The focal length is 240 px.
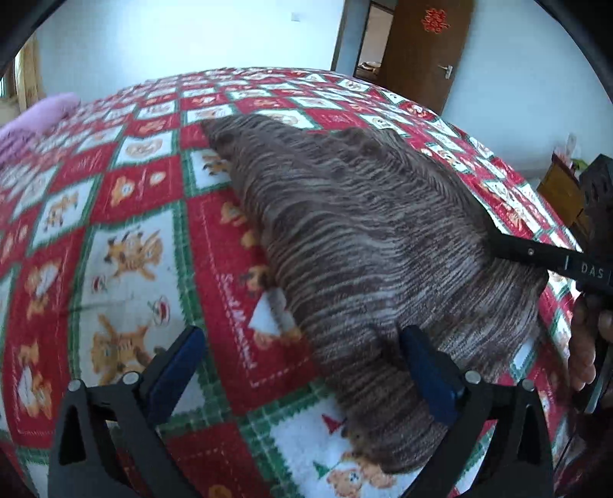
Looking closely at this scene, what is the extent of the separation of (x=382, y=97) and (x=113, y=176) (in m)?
0.72

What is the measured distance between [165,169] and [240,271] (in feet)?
0.51

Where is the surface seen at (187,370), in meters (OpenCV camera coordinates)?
(-0.047, 0.046, 0.084)

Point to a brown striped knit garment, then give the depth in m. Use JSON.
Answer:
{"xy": [356, 230], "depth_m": 0.121}

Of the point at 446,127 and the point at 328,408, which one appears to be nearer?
the point at 328,408

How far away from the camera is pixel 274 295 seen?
0.13 m

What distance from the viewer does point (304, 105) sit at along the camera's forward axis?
13.36 inches

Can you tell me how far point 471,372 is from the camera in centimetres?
6.2

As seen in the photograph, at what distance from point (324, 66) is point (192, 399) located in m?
2.48

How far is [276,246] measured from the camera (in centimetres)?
12.1

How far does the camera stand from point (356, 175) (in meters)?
0.17

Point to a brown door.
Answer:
[422, 46]

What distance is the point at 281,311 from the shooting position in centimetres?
12.4

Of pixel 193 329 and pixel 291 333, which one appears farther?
pixel 291 333

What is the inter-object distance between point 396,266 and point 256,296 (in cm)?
7.9

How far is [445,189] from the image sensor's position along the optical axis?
0.17m

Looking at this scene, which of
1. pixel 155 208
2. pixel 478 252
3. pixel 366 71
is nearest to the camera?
pixel 478 252

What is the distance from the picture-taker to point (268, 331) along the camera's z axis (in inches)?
4.57

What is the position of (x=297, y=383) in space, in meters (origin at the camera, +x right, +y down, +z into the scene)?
(-0.001, 0.058, 0.101)
